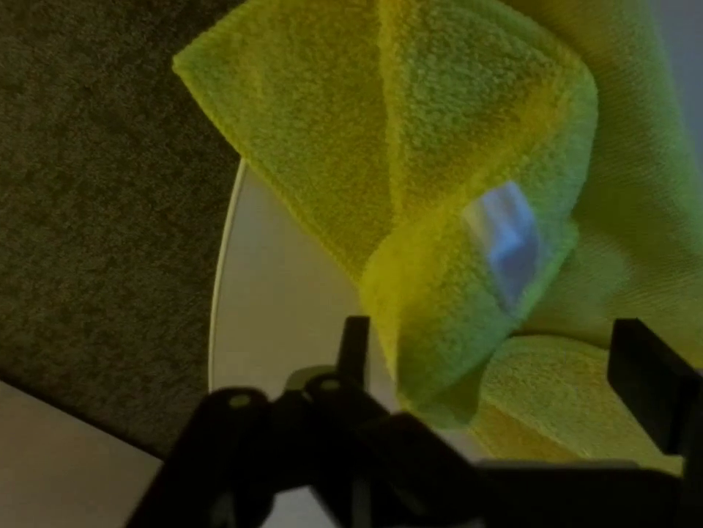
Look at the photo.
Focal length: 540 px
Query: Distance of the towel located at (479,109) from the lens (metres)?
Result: About 0.168 metres from the camera.
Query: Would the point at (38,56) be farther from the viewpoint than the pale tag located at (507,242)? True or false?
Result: true
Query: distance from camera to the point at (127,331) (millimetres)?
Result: Roughly 1559 millimetres.
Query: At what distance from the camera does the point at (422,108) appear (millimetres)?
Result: Close to 170 millimetres.
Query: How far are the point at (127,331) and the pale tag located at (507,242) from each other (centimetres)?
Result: That's roughly 155.6 centimetres.
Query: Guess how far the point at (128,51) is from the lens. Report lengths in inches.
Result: Its depth is about 41.3 inches.
